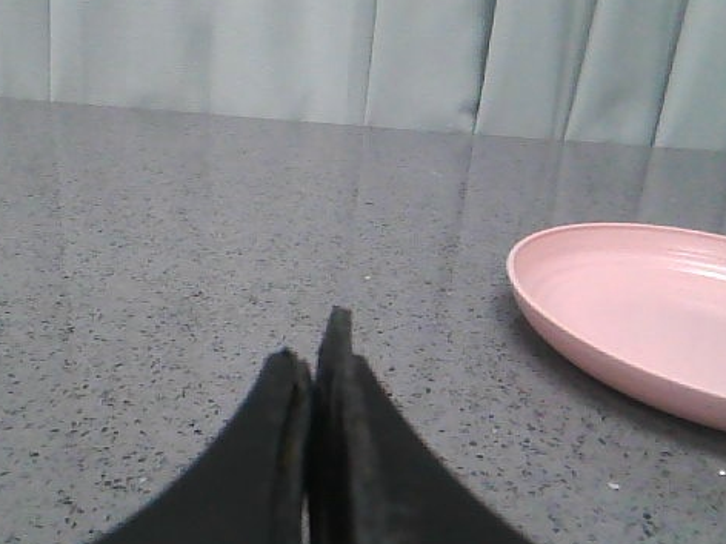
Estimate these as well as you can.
1. Please give distance of the spot at pixel (x=525, y=85) from the spot at pixel (x=340, y=506).
Options: 1.474 m | 0.733 m
0.733 m
2. I'm trying to tell which is farther from the camera, the spot at pixel (x=556, y=440) or the spot at pixel (x=340, y=506).
Options: the spot at pixel (x=556, y=440) | the spot at pixel (x=340, y=506)
the spot at pixel (x=556, y=440)
3. does the spot at pixel (x=525, y=85) sit closer to the lens than the spot at pixel (x=94, y=467) does
Options: Yes | No
No
4. Give me the range from the camera to the spot at pixel (x=60, y=517).
Options: 0.227 m | 0.147 m
0.227 m
5. At what distance from the camera does the spot at pixel (x=253, y=409) appear?
Options: 0.064 m | 0.101 m
0.101 m
6. At what distance from the camera does the spot at pixel (x=494, y=415) appear?
Options: 0.513 m | 0.299 m
0.299 m
7. Between the spot at pixel (x=253, y=409) and the spot at pixel (x=494, y=415), how far is it?
Options: 0.212 m | 0.445 m
0.212 m
8. Please give distance of the spot at pixel (x=60, y=517) from the spot at pixel (x=556, y=440).
Options: 0.174 m | 0.102 m
0.174 m
